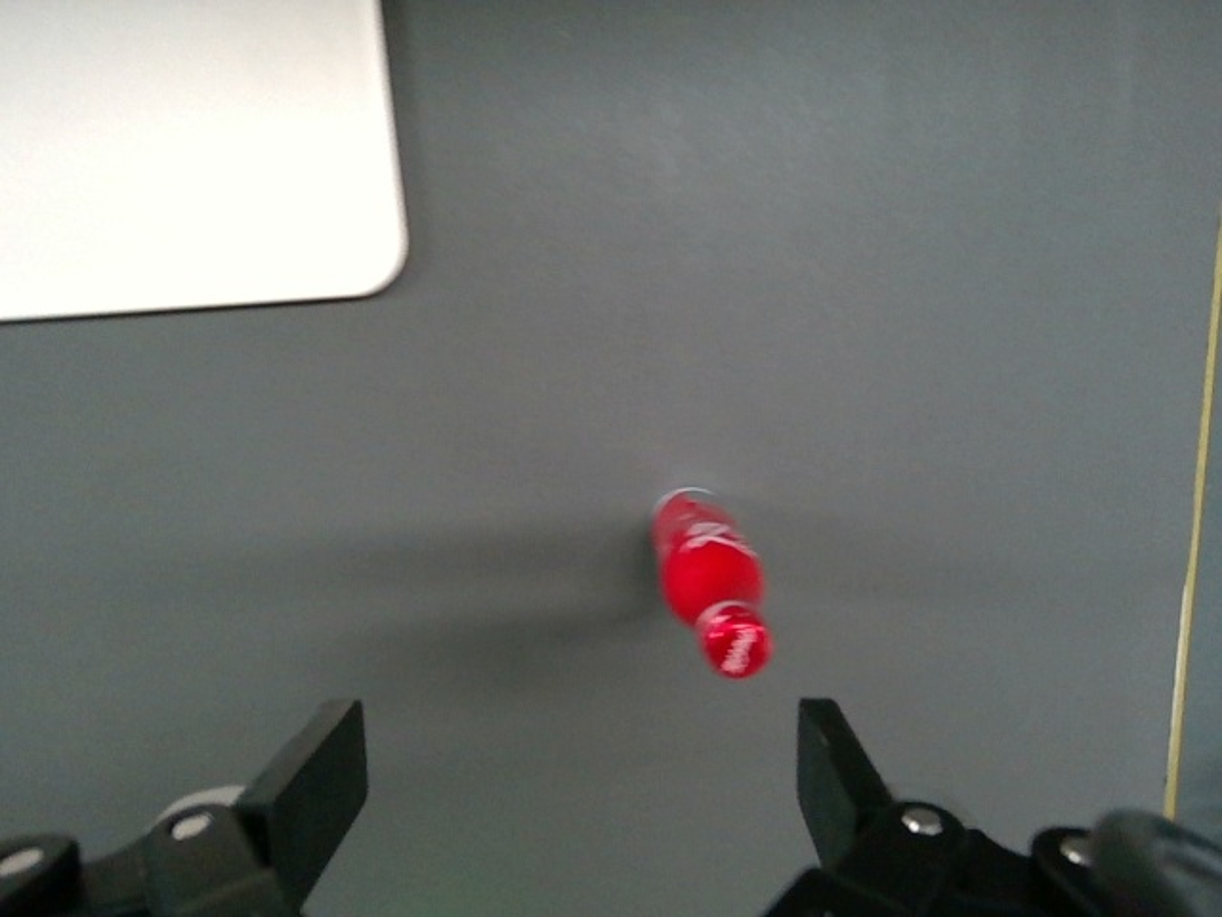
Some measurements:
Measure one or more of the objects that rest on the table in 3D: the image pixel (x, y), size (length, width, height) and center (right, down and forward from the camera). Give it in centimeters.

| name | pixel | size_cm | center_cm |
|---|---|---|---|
| red bottle | [709, 575] | [4.6, 3.6, 18.9] | [4.8, 5.1, 38.9] |

